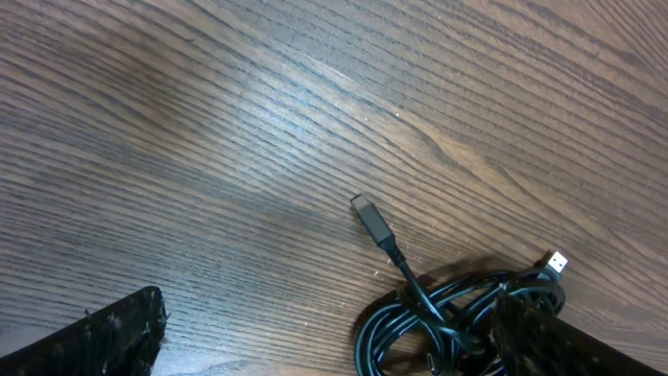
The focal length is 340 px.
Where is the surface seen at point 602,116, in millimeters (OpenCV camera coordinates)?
(199, -54, 249)

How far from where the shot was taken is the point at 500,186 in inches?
8.98

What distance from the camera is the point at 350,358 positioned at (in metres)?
0.213

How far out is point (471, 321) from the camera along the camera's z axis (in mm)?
200

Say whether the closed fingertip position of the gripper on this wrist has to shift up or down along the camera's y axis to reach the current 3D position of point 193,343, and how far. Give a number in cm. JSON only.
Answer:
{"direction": "down", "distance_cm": 4.7}

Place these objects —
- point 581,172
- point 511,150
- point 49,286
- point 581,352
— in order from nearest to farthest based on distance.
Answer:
point 581,352, point 49,286, point 511,150, point 581,172

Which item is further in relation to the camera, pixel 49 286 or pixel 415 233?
pixel 415 233

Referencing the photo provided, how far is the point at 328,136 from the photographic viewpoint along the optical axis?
0.179 meters

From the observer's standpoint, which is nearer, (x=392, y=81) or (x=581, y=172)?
(x=392, y=81)

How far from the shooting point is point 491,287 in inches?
8.15

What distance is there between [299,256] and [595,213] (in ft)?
0.796

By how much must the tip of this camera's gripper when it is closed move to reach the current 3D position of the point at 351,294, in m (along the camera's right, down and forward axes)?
(0.011, 0.030, 0.108)

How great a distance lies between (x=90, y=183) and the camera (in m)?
0.146

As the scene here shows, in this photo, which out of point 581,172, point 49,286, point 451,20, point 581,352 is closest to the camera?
point 581,352

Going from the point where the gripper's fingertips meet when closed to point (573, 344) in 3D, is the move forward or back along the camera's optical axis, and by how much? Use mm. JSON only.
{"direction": "back", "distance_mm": 28}

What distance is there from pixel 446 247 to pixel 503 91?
106mm

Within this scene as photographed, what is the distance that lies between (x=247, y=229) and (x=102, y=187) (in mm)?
67

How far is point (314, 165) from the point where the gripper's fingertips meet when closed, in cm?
9.7

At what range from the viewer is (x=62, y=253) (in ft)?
0.486

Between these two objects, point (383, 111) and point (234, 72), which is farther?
point (383, 111)

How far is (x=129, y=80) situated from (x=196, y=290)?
0.103 m

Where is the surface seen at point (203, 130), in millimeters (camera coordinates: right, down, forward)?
(-62, -27, 158)

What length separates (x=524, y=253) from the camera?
0.249 metres

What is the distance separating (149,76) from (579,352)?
17.1 centimetres

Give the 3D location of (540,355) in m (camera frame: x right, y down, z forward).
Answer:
(0.046, 0.038, 0.076)

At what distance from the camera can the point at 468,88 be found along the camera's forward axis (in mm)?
204

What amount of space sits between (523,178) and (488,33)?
9.9cm
